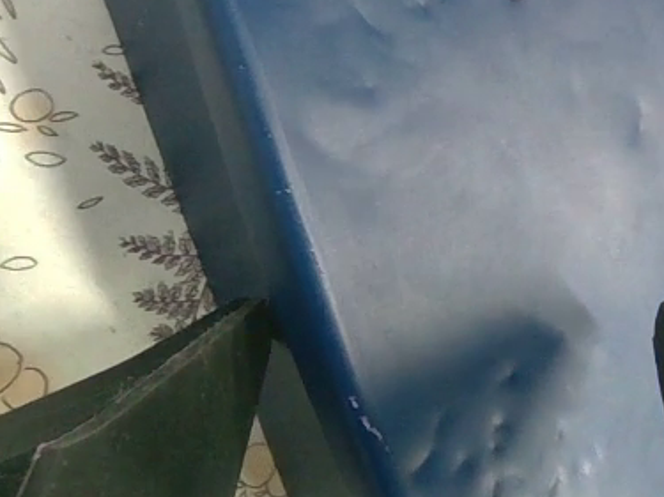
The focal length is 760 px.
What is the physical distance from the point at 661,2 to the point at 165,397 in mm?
137

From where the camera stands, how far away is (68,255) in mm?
165

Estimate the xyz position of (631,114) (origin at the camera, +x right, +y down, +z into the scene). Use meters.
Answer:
(0.066, -0.030, 0.159)

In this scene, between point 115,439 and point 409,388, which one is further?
point 409,388

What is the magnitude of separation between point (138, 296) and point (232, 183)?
43 millimetres

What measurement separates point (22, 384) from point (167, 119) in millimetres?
58

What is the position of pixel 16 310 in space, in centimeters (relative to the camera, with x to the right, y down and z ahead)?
(-5.9, 1.2, 15.8)

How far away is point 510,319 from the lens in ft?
0.462

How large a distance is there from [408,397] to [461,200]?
0.036 metres

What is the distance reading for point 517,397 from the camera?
140 mm

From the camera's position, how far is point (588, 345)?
14.8cm

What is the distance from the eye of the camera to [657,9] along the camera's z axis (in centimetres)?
16.4

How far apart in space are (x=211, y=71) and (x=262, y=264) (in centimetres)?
3.4

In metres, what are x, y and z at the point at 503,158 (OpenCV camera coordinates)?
(0.033, -0.017, 0.143)

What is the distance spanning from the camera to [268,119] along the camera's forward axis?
0.123m

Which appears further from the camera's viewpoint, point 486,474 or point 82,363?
point 82,363

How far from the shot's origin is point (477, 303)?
0.137m

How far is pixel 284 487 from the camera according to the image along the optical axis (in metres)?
0.184

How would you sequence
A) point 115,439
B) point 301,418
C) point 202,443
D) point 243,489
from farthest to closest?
1. point 243,489
2. point 301,418
3. point 202,443
4. point 115,439

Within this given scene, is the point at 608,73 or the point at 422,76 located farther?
the point at 608,73

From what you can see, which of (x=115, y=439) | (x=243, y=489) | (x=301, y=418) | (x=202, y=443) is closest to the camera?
(x=115, y=439)

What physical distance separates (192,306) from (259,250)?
45mm

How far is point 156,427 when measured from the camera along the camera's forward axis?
0.103m
